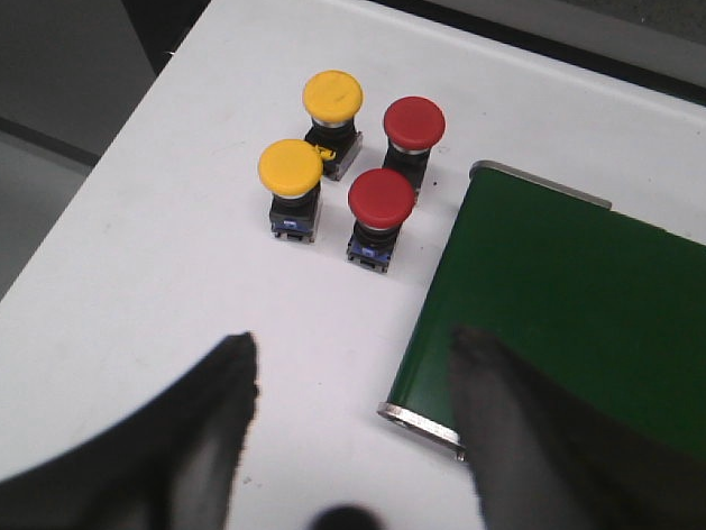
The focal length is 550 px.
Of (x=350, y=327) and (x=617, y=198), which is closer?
(x=350, y=327)

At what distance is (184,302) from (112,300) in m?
0.05

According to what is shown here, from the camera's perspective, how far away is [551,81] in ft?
1.46

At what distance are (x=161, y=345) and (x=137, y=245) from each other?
7.4 centimetres

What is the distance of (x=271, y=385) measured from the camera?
352 millimetres

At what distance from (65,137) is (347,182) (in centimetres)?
90.4

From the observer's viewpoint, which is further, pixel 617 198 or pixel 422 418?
pixel 617 198

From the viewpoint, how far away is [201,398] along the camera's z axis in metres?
0.08

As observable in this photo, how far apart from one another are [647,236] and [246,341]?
28.3 cm

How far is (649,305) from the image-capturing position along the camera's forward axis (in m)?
0.30

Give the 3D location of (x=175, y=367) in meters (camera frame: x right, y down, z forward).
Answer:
(-0.112, 0.065, 0.354)

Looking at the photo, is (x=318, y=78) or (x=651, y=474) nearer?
(x=651, y=474)

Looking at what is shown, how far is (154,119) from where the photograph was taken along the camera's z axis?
0.42 m

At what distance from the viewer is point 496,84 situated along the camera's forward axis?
1.451 ft

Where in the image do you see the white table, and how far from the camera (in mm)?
(161, 254), 382 mm

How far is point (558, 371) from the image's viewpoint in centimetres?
29.0

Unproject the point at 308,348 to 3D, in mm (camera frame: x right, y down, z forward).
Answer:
(-29, 54, 361)

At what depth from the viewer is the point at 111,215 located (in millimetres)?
392
